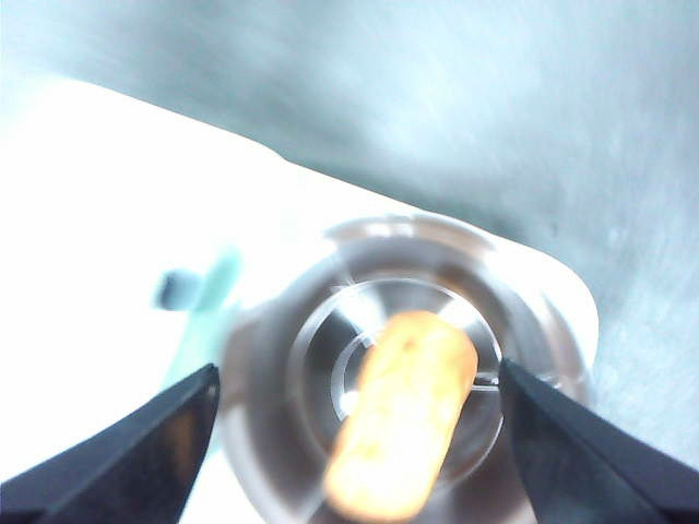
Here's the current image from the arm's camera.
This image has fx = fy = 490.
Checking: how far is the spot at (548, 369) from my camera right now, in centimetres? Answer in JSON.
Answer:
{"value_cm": 21.1}
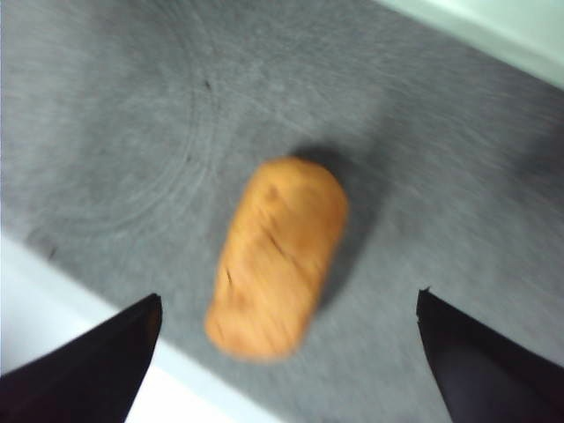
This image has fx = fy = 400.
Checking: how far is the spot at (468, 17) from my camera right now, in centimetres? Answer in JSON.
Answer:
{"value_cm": 17.4}
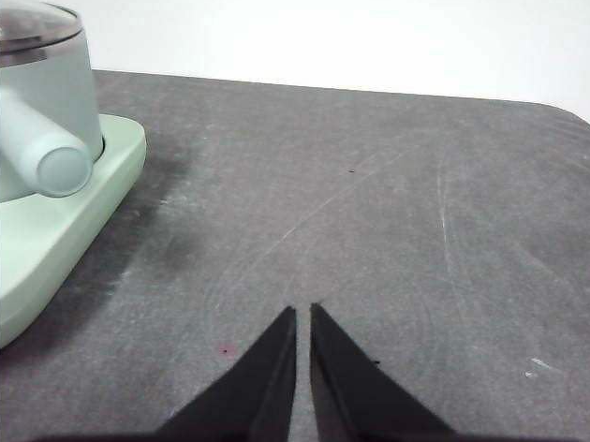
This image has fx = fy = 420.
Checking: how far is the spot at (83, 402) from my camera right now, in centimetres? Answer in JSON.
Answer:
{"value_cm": 21.9}
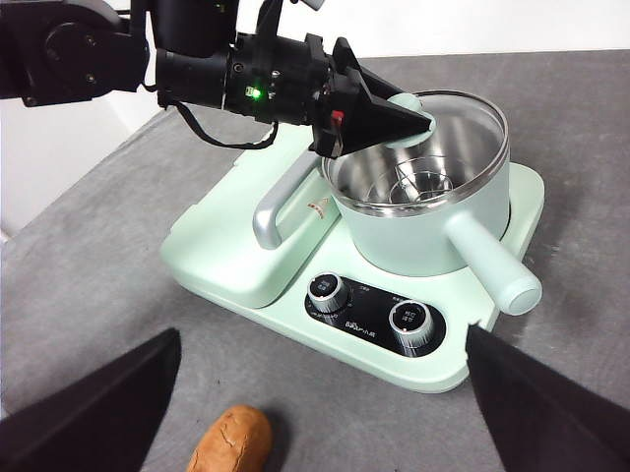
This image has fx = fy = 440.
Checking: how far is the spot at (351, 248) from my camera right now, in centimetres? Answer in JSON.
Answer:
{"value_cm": 44.6}
